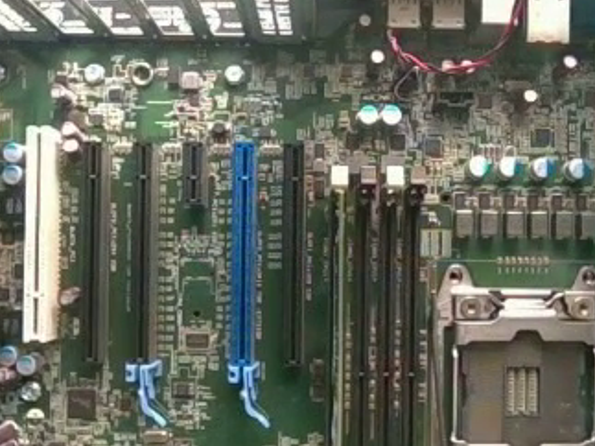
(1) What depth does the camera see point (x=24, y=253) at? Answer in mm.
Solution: The estimated depth of point (x=24, y=253) from the camera is 293 mm.
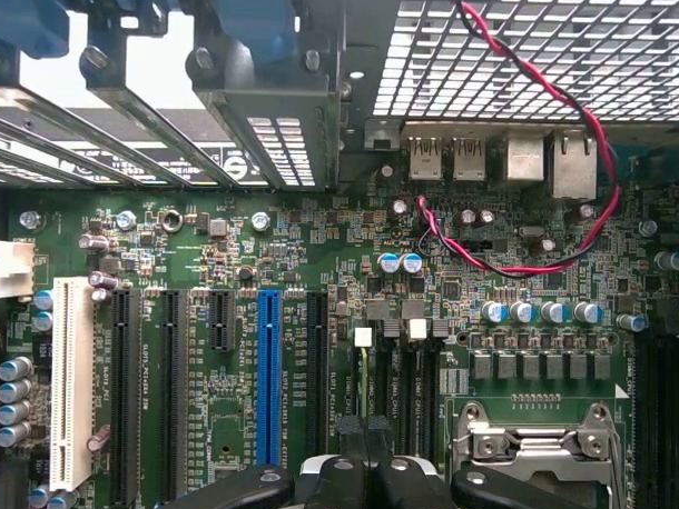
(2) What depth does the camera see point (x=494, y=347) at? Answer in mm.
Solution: The estimated depth of point (x=494, y=347) from the camera is 191 mm.
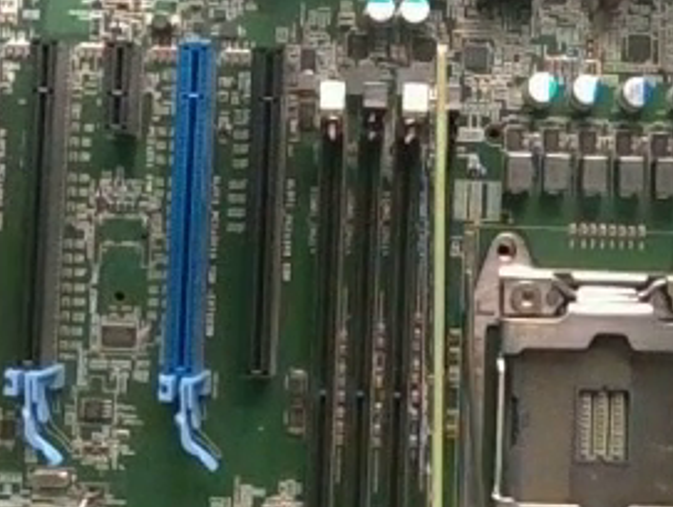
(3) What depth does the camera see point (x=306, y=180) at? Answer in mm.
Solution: The estimated depth of point (x=306, y=180) from the camera is 277 mm.
